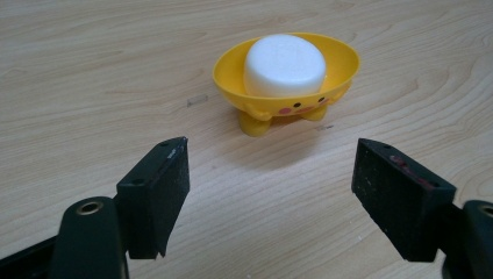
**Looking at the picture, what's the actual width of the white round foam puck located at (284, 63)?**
Around 6.3 centimetres across.

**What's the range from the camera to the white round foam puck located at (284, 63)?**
19.3 centimetres.

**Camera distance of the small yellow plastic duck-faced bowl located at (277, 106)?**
About 18.8 centimetres.

